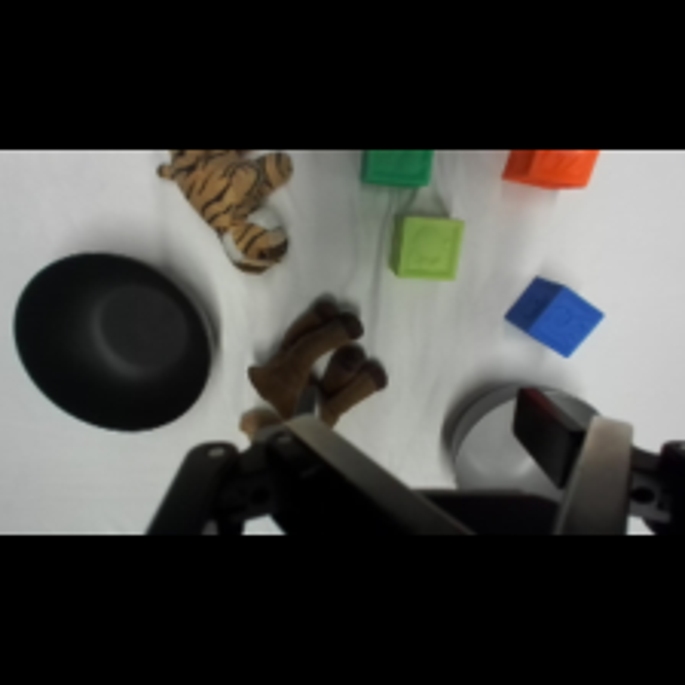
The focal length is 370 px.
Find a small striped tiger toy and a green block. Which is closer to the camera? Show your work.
Small striped tiger toy: pixel (227, 188), depth ≈ 30.6 cm
Green block: pixel (423, 249), depth ≈ 34.5 cm
Comparison: 30.6 < 34.5
Answer: small striped tiger toy
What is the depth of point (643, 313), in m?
0.427
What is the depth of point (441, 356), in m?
0.431
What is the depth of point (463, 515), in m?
0.081
